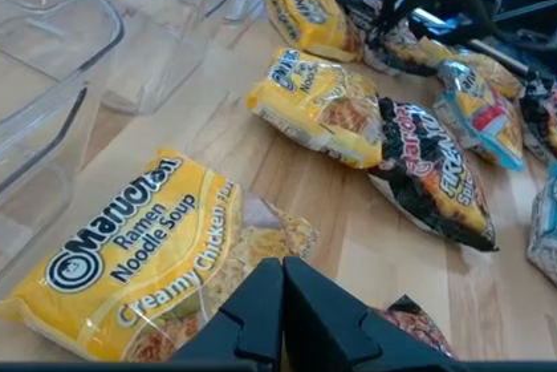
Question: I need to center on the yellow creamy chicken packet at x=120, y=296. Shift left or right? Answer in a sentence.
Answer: Relative to the end effector, the yellow creamy chicken packet at x=120, y=296 falls on the left.

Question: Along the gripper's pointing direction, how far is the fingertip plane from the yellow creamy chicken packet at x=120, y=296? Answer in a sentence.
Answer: The forward offset of the yellow creamy chicken packet at x=120, y=296 from the gripper's fingertips along the approach axis is 6.1 centimetres.

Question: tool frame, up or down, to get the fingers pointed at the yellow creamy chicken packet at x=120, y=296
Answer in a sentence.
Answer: For pointing at the yellow creamy chicken packet at x=120, y=296, the required vertical shift in the end effector's frame is down.

